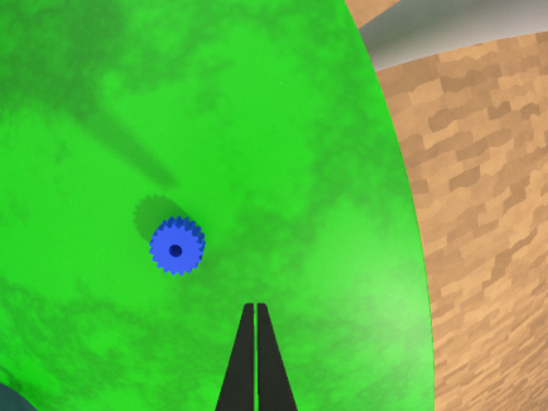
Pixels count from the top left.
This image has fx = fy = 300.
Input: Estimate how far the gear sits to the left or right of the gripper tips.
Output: left: 0.035 meters
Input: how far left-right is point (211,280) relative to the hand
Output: left: 0.025 meters
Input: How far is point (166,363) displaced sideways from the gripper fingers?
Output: left: 0.063 meters
